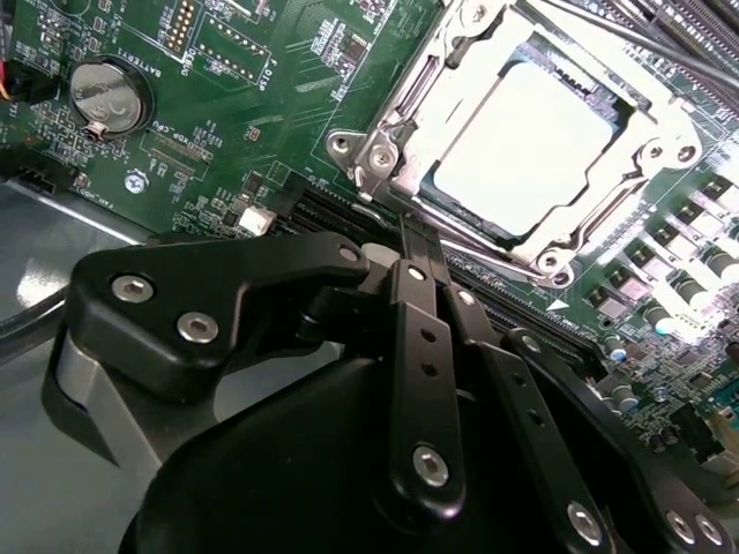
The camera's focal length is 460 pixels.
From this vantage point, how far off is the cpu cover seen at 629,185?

About 15 cm

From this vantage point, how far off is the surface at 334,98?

About 14 cm

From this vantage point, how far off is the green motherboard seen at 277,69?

About 13 cm

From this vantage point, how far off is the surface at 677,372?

About 19 cm

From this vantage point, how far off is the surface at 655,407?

About 21 cm

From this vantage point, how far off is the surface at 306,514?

About 6 cm

